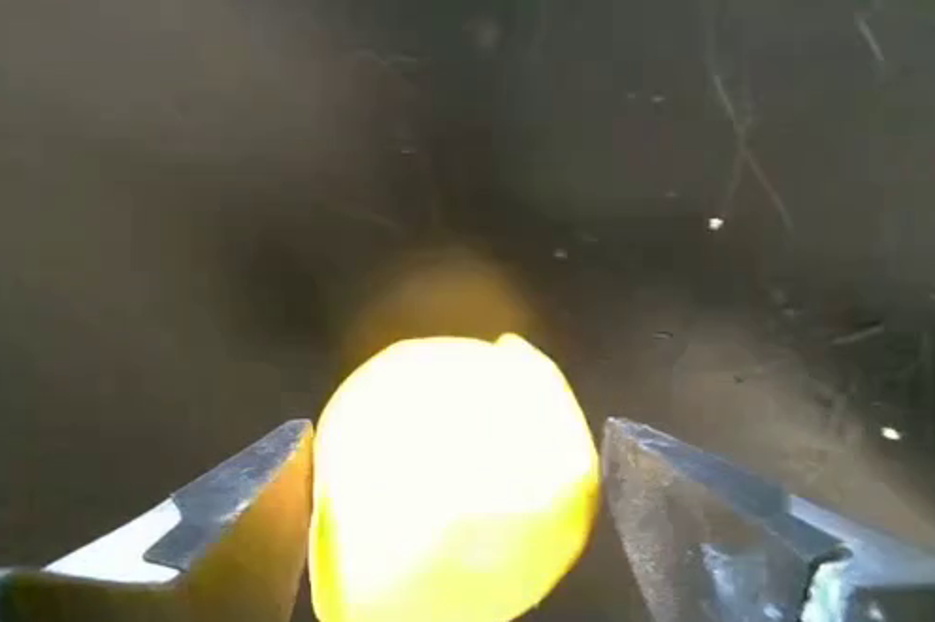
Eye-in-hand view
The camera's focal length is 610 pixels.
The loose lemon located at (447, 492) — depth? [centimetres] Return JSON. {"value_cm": 10.2}
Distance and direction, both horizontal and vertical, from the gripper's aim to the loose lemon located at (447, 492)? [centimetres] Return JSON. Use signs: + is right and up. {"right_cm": -0.5, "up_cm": -0.3}
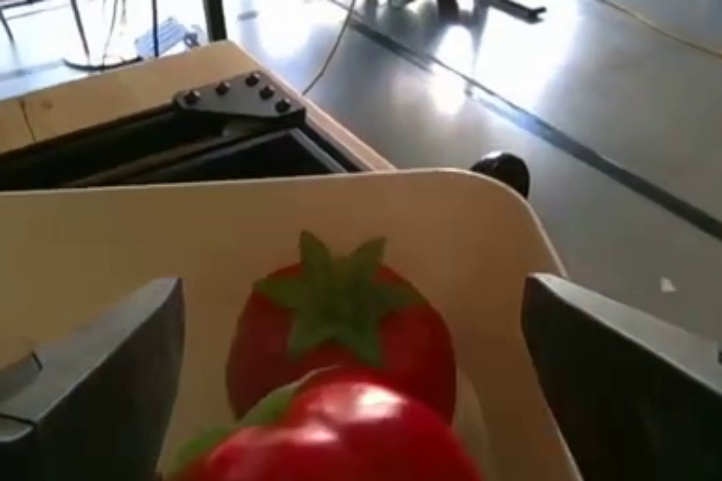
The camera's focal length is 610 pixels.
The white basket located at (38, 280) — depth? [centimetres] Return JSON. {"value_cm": 19.6}
